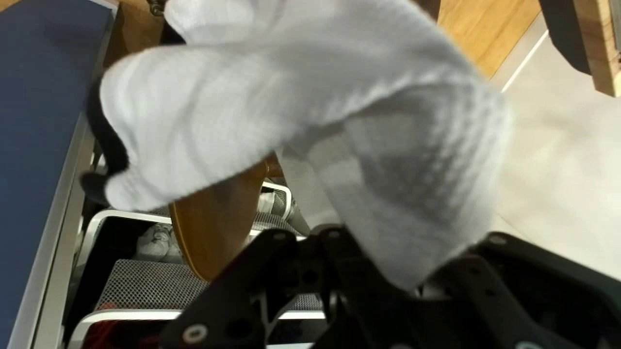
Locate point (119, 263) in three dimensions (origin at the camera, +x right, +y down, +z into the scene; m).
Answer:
(-0.270, 0.122, 0.496)

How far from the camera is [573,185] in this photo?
1.223 m

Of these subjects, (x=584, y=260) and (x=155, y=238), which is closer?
(x=155, y=238)

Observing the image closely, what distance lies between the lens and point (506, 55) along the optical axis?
1.502m

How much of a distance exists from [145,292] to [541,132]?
4.693 ft

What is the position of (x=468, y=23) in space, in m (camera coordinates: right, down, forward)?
(0.589, -0.583, 1.347)

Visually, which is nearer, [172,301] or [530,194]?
[172,301]

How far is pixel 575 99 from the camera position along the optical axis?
1275mm

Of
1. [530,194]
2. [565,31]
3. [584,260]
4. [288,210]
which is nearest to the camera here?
[565,31]

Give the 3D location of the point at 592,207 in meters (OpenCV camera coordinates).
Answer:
(0.917, 0.101, 1.167)

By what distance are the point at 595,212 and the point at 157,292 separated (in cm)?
132.0

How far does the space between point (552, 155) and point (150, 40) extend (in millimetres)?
1393

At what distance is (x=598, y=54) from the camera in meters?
0.427

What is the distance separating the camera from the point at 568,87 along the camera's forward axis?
130.1 centimetres

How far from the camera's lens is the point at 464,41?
4.552 ft

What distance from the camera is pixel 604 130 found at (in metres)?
1.184

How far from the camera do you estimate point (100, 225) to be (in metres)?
0.525

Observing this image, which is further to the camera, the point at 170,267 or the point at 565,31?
the point at 170,267

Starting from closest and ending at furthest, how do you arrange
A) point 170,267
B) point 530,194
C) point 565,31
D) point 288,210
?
1. point 565,31
2. point 170,267
3. point 288,210
4. point 530,194

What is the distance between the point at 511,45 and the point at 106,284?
1.642m

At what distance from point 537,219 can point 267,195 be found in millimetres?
1021

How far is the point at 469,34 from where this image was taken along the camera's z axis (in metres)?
1.376

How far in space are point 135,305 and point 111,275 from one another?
0.063 meters
